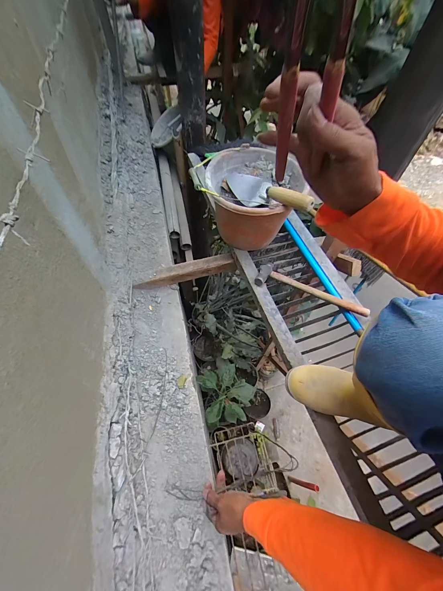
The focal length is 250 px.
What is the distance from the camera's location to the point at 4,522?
221mm

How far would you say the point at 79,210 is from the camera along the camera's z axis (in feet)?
1.84

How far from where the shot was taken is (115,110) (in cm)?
118.5

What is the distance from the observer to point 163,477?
21.26 inches

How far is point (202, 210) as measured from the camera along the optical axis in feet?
5.05

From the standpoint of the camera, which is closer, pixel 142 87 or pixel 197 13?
pixel 197 13

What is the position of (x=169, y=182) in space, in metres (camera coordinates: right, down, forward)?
(-0.272, -0.585, 1.285)

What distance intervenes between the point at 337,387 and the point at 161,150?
144.5cm

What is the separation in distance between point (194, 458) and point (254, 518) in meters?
0.20

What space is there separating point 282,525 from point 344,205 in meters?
0.47

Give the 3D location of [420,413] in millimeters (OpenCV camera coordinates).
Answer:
(155, 92, 193)

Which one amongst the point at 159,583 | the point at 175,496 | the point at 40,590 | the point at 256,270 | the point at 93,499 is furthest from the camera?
the point at 256,270

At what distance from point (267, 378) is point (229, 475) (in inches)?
52.75

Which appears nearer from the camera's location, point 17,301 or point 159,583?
point 17,301

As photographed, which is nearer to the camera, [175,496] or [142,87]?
[175,496]

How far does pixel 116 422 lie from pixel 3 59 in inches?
25.45

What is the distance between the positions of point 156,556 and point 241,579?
2.313 ft

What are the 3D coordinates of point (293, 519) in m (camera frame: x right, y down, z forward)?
(0.109, 0.342, 0.377)

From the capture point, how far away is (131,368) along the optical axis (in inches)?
24.14

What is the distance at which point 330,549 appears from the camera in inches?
12.38

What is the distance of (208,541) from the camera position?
50.3cm

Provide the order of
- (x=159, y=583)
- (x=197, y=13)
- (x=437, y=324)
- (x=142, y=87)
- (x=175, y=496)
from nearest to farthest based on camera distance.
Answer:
(x=437, y=324)
(x=159, y=583)
(x=175, y=496)
(x=197, y=13)
(x=142, y=87)

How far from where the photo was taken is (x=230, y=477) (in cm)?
125.5
